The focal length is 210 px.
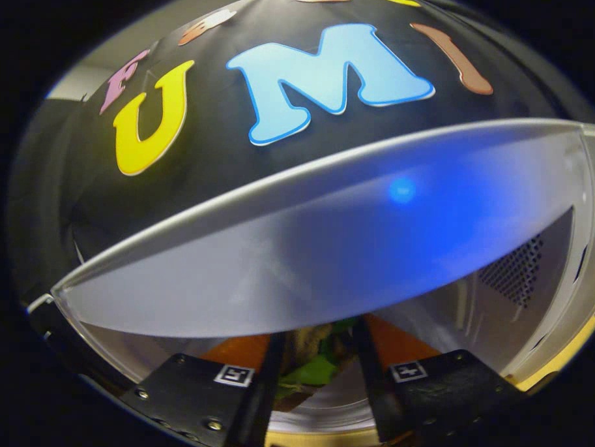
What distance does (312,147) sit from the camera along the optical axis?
32.7 cm

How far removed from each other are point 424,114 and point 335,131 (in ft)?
0.559

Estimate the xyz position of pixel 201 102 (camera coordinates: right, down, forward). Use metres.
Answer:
(-0.206, -0.287, 0.341)

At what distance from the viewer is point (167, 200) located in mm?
389

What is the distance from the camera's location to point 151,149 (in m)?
0.372

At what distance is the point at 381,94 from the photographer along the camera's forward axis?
0.284 m

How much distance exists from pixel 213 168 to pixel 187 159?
0.069 meters

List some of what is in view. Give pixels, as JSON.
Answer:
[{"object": "food", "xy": [311, 368]}]

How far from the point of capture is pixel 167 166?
0.375 meters

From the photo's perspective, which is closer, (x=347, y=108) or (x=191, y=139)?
(x=347, y=108)

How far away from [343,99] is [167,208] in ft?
1.360

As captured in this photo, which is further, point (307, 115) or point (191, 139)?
point (191, 139)

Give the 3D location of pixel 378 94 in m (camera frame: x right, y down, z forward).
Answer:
(0.133, -0.257, 0.285)

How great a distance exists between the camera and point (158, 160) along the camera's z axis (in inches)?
14.79

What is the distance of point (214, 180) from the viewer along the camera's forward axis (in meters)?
0.366

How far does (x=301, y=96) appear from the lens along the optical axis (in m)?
0.310

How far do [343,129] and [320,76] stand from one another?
0.133m

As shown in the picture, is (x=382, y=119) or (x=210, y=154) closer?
(x=382, y=119)
